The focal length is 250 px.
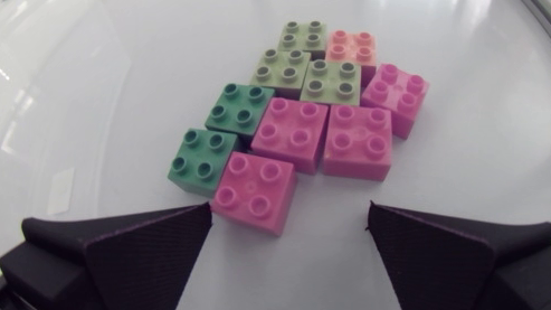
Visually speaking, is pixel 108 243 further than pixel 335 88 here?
No

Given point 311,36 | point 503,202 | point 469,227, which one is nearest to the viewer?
point 469,227

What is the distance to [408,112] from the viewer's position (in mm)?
114

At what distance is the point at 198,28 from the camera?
22.2cm

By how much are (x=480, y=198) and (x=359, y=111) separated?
84mm

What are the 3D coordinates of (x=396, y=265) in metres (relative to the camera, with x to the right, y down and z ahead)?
(0.040, 0.038, 0.073)

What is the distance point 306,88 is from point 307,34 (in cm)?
5.1

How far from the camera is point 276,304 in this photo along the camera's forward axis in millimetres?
103

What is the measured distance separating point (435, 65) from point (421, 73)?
16 millimetres

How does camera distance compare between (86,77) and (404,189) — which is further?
(86,77)

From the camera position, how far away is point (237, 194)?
110mm

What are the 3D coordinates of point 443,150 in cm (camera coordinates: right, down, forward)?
(9.3, -0.2, 11.9)

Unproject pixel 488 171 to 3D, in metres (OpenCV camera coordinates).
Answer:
(0.121, 0.011, 0.107)

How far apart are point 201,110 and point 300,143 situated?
8.5 cm

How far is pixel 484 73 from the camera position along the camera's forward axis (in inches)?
5.36

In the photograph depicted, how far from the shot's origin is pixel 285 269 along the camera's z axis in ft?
0.36

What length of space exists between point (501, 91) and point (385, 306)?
0.17 meters

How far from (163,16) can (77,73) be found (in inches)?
5.81

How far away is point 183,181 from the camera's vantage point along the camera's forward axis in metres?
0.12

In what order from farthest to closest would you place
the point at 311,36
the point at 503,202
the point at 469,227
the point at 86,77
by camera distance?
the point at 86,77 > the point at 311,36 > the point at 503,202 > the point at 469,227

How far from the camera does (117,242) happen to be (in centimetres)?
4.9

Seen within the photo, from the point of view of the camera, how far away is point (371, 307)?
0.307 ft

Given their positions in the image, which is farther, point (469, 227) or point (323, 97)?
point (323, 97)
